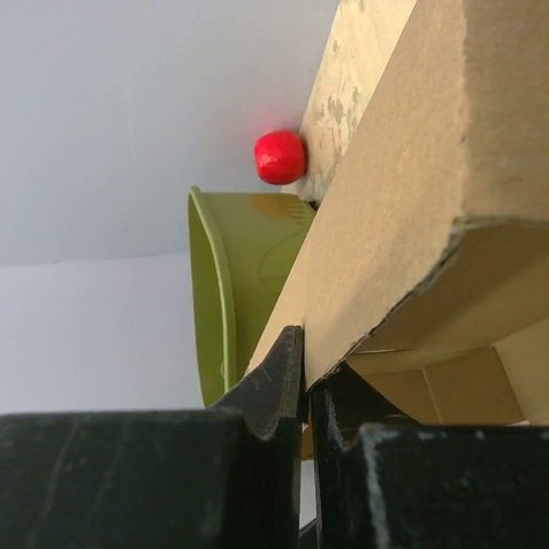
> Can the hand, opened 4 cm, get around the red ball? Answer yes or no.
No
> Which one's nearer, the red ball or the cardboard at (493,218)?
The cardboard
